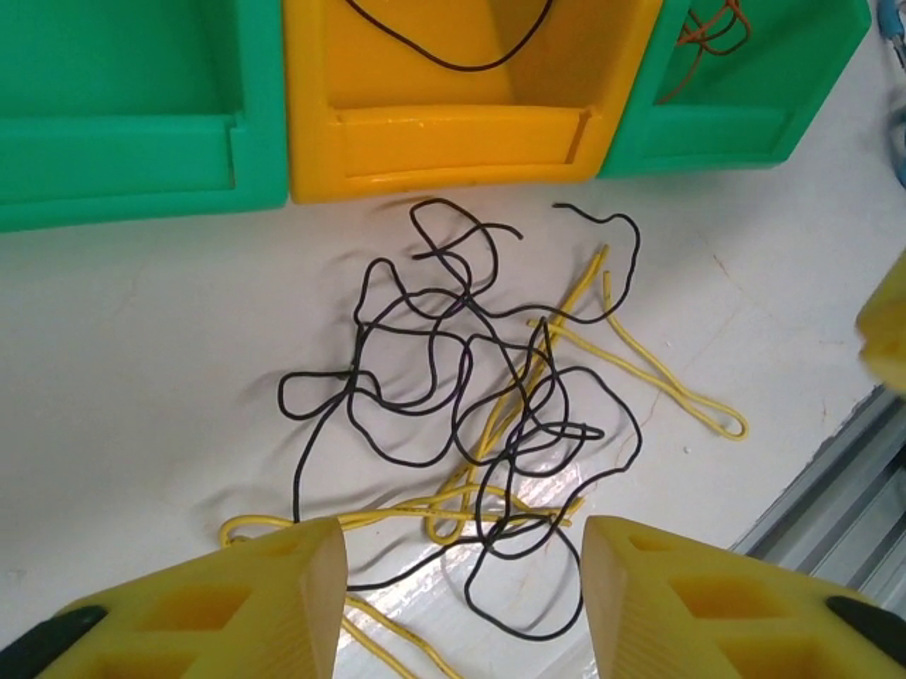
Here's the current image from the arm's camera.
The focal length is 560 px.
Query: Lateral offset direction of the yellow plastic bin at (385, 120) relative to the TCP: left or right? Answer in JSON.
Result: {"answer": "left"}
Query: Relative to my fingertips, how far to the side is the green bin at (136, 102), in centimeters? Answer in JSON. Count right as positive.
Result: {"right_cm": -10.7}
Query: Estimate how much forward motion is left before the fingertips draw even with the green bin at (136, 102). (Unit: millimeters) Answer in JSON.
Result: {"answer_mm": 126}
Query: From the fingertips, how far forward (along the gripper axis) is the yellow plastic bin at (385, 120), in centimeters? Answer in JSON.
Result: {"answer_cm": 11.0}
